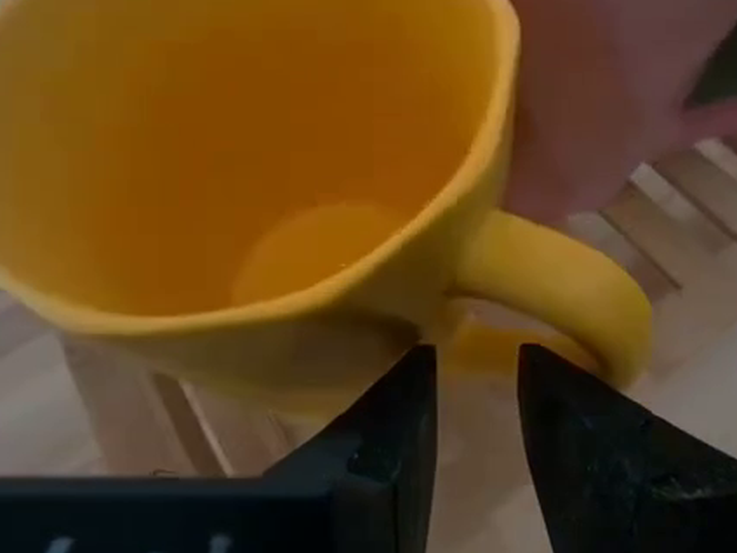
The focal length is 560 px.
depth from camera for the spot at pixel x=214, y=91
~133 mm
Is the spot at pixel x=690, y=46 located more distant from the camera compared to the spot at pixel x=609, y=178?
No
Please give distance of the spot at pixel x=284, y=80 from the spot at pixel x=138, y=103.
~32 mm
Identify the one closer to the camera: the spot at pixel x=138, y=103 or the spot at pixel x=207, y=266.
The spot at pixel x=138, y=103
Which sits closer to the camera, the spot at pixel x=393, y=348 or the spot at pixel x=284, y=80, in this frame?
The spot at pixel x=393, y=348
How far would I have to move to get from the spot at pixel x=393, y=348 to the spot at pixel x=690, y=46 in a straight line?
~93 mm
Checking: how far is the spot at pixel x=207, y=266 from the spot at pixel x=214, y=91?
~46 mm
